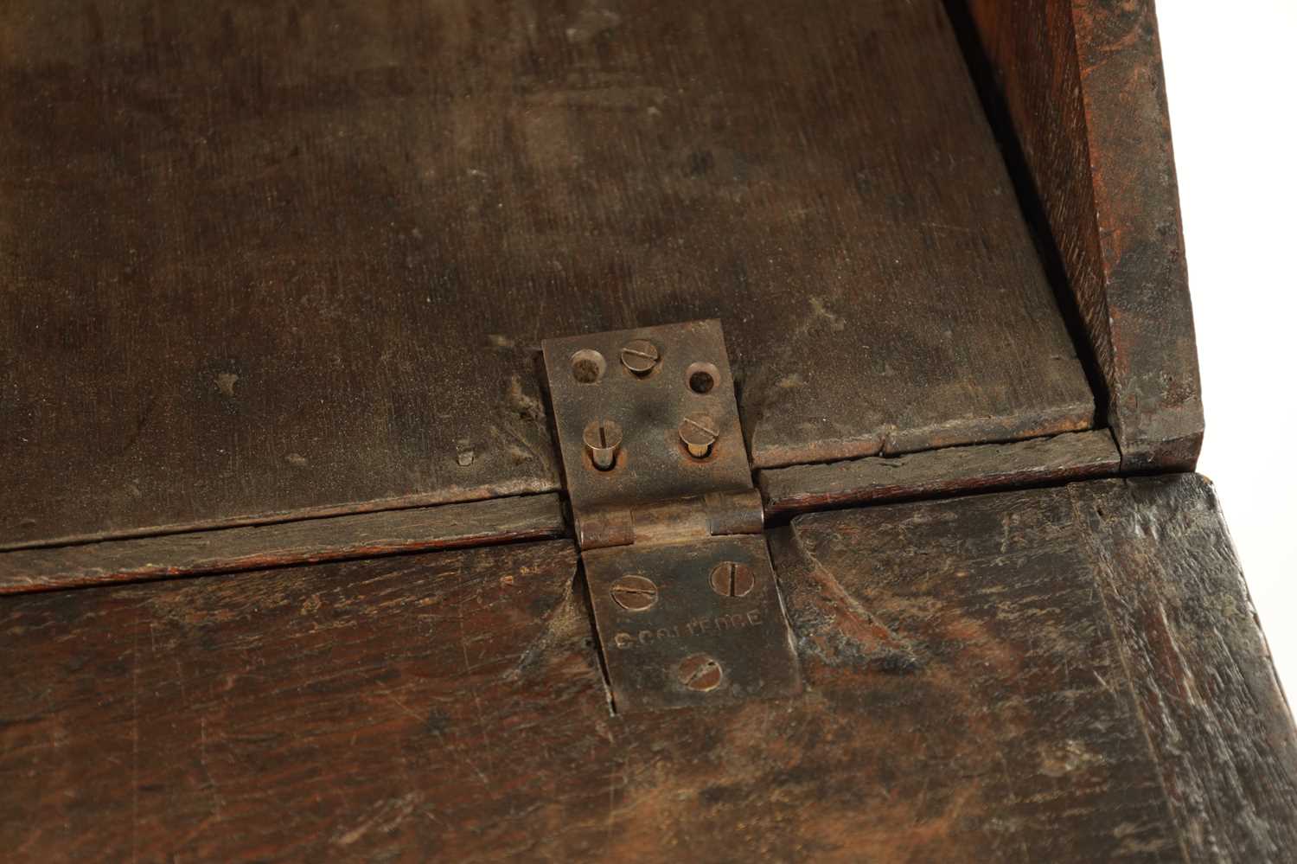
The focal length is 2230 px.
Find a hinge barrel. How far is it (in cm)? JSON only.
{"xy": [672, 521], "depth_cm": 44.6}
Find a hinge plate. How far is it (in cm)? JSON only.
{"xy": [667, 519], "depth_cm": 44.6}
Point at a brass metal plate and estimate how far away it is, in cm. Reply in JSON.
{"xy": [692, 623], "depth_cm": 43.9}
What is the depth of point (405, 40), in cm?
52.2
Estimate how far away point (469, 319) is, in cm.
47.5
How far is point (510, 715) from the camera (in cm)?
43.0
